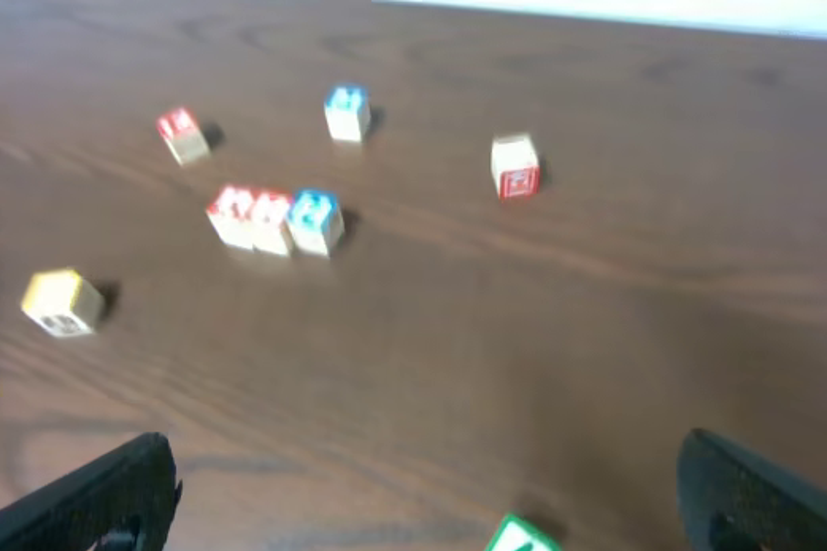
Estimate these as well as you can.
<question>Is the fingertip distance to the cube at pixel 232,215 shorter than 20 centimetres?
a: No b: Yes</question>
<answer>a</answer>
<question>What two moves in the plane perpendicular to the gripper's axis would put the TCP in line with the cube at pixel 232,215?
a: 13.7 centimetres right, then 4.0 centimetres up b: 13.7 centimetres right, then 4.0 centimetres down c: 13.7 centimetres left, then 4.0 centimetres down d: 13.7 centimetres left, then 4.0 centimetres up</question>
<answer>c</answer>
